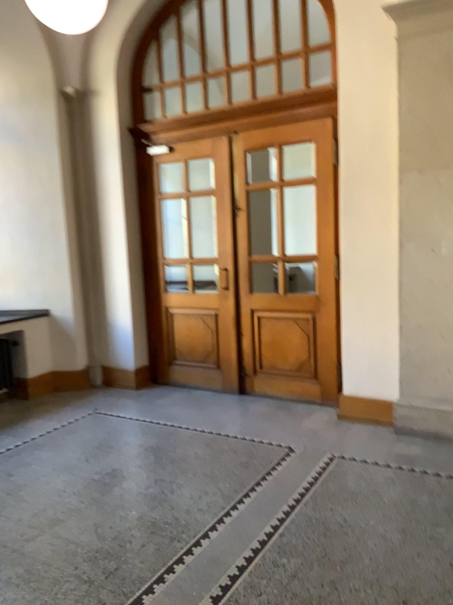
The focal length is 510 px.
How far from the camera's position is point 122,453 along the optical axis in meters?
3.81

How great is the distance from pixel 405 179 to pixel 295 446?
2.19 meters

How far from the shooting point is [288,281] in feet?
16.1

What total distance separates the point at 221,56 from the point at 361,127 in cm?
175

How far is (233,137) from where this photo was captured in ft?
16.1

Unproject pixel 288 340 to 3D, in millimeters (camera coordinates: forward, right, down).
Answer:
(4949, 611, 435)

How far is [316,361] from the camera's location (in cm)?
484

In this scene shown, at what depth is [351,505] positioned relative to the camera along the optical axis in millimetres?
2941

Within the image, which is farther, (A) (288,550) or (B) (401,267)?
(B) (401,267)

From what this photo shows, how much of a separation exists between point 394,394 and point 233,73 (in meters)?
3.32

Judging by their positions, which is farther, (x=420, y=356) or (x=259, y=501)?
(x=420, y=356)

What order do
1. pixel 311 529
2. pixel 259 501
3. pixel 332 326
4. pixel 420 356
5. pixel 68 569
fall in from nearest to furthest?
pixel 68 569, pixel 311 529, pixel 259 501, pixel 420 356, pixel 332 326

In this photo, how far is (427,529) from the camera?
2.68 metres

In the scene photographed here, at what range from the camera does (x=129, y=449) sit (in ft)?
12.8

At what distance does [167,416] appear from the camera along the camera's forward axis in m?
4.59

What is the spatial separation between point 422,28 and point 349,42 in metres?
0.59

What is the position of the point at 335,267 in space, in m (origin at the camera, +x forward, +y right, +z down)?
(4.48, 0.97, -0.26)

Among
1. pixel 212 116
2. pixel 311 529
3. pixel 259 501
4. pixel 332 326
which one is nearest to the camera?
pixel 311 529

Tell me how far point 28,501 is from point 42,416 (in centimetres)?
159

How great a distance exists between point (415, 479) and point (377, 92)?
9.38ft

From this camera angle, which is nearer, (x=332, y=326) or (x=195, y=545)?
(x=195, y=545)

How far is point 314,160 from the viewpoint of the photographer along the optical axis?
178 inches

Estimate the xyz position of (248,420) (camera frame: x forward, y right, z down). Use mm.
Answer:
(4398, 194, 1084)
